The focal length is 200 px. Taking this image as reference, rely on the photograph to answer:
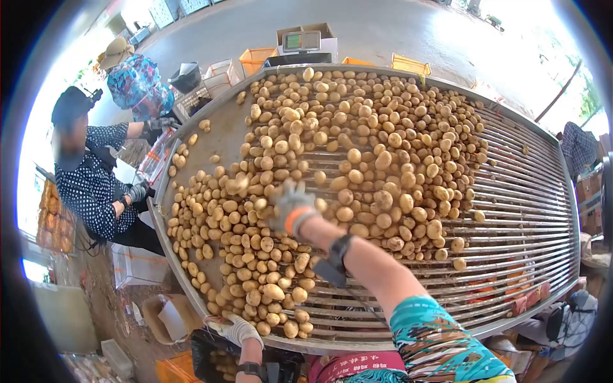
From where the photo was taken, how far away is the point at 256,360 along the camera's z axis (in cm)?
31.9

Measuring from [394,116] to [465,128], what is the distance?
303 millimetres

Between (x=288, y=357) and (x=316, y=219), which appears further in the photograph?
(x=288, y=357)

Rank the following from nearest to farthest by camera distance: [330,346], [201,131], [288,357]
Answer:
[330,346]
[288,357]
[201,131]

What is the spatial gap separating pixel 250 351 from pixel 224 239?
1.063 ft

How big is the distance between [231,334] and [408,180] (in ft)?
2.070

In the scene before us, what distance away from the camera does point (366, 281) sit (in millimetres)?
304

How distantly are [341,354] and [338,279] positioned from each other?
0.245 metres

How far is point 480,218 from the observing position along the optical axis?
18.45 inches

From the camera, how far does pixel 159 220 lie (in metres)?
0.577

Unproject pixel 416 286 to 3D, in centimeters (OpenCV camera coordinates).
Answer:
(14.0, 11.8, 23.5)

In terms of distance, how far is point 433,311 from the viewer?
0.183m

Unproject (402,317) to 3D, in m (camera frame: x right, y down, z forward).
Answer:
(0.105, 0.142, 0.197)

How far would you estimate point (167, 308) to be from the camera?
99.8cm

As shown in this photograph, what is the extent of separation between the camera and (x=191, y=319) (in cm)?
92.2

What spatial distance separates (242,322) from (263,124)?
0.649 meters

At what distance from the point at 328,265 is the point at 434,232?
0.304 meters

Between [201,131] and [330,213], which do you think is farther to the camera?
[201,131]

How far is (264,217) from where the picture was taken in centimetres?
51.6

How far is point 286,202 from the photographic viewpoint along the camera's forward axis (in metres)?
0.475

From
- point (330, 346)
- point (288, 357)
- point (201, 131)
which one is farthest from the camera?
point (201, 131)

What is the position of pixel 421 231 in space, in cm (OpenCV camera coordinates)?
(27.7, 7.5, 46.9)
